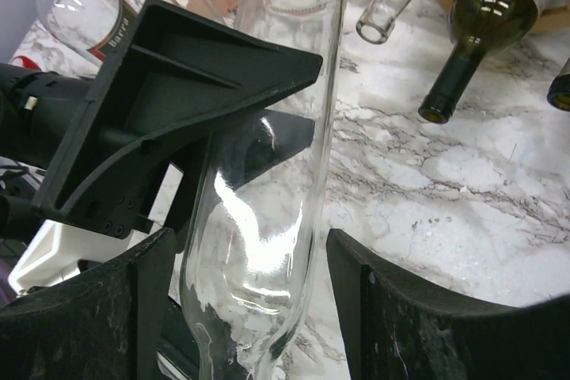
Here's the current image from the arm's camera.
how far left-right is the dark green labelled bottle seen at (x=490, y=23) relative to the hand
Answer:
right 0.208 m
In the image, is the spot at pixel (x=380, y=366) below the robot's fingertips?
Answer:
yes
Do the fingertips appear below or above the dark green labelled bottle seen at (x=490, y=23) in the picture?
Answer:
below
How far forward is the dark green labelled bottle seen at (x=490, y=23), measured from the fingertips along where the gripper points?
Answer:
0.230 m
